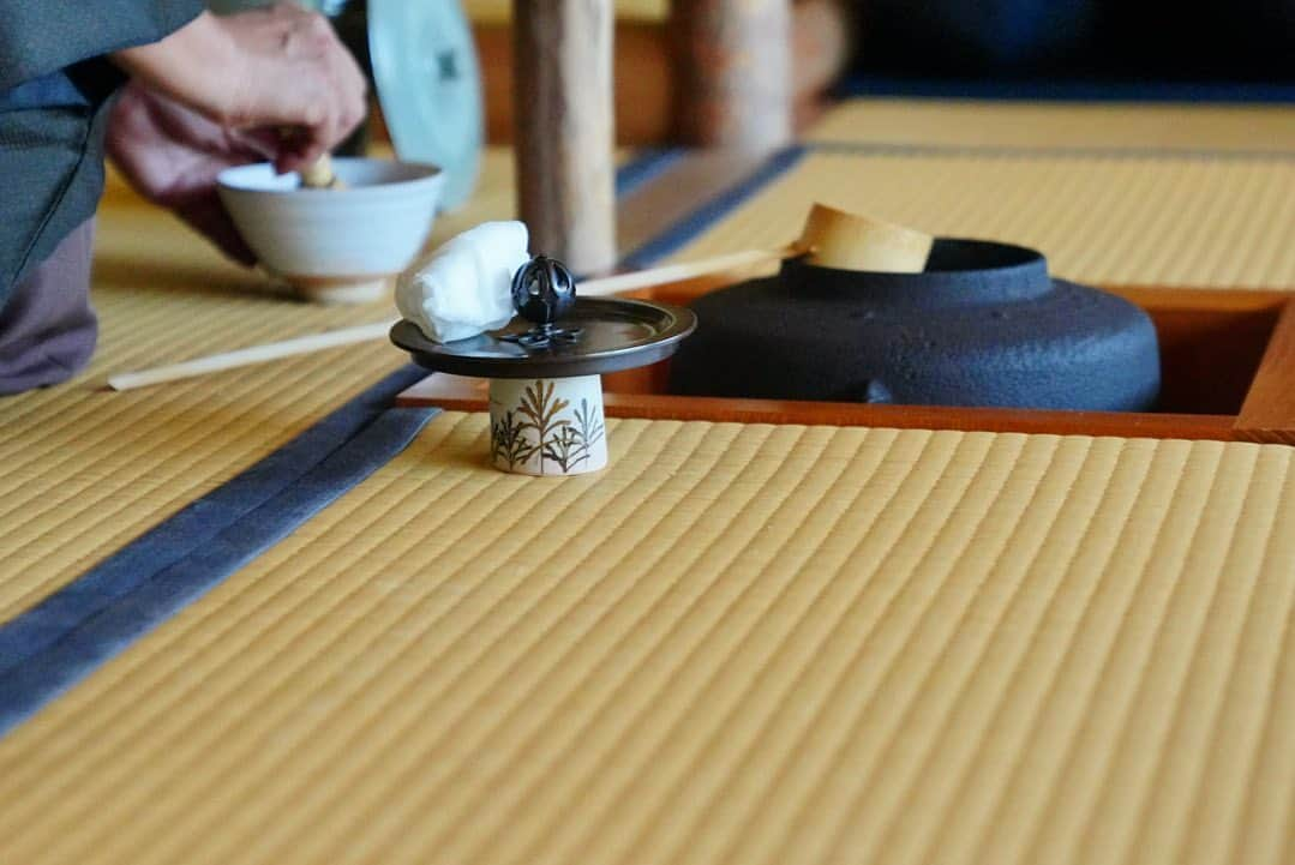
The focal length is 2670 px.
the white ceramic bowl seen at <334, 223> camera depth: 137.4 centimetres
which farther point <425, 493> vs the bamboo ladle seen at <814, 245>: the bamboo ladle seen at <814, 245>
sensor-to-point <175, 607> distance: 95.2 centimetres
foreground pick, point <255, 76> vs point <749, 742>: point <749, 742>
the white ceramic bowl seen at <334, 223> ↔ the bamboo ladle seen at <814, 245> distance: 26.4 centimetres
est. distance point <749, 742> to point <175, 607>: 22.3 centimetres
